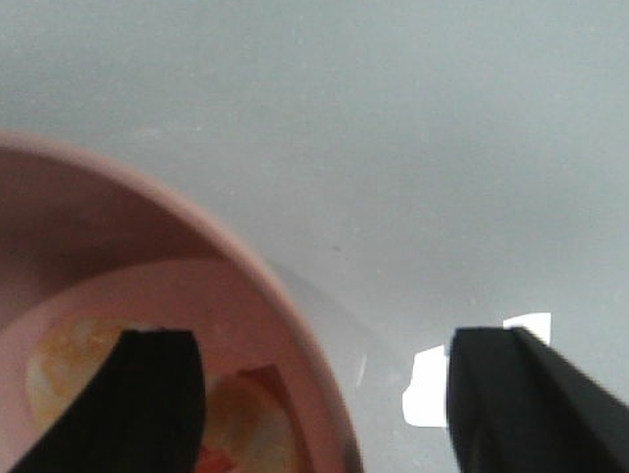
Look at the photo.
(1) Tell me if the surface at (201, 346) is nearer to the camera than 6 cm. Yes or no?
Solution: No.
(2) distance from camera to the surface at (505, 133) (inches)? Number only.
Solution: 6.3
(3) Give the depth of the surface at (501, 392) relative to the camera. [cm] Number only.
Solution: 9.5
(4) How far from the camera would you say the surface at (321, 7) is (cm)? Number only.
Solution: 15.7
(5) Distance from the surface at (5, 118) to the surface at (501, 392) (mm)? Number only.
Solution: 133
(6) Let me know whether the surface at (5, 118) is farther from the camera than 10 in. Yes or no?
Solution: No.
